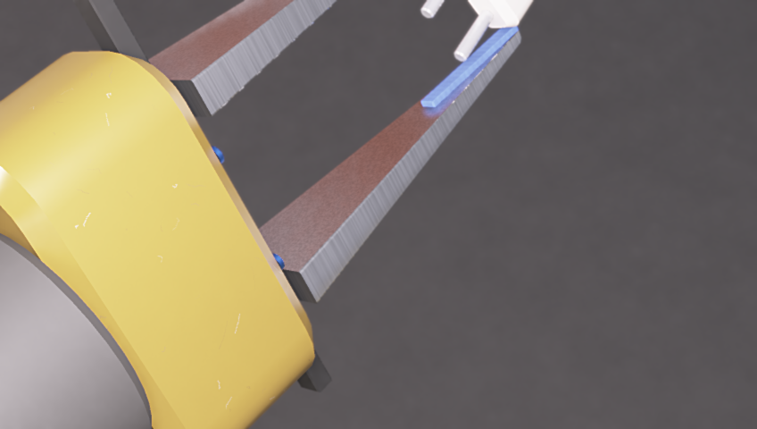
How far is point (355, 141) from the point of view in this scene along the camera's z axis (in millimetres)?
1798

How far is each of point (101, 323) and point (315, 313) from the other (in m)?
1.33

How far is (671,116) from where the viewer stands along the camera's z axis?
1.79 metres

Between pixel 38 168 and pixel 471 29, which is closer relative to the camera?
pixel 38 168

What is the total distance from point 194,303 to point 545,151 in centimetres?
146.2

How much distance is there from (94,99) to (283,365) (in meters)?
0.09

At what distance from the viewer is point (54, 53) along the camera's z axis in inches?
76.00

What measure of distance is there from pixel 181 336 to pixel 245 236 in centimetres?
3.0

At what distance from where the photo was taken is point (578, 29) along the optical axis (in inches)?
74.71

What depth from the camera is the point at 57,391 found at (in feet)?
0.98

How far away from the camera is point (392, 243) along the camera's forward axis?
169.3 centimetres

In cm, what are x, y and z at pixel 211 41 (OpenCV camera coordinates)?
(-4.4, -4.5, 36.0)

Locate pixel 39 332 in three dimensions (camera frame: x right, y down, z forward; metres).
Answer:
(-0.074, 0.026, 0.301)

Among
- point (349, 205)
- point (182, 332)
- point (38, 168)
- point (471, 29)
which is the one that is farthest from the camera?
point (471, 29)

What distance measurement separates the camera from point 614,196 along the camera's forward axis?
1718 mm

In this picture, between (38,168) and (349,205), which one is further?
(349,205)

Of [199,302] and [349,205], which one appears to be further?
[349,205]

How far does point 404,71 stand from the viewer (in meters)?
1.87

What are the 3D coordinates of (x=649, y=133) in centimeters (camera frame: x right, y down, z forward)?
(35.1, -10.5, 177.6)

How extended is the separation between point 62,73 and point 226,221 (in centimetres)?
5.3

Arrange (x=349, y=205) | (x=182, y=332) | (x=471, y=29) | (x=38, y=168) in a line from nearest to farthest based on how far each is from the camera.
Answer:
(x=38, y=168), (x=182, y=332), (x=349, y=205), (x=471, y=29)

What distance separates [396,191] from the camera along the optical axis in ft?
1.29

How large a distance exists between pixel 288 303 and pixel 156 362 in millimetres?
41
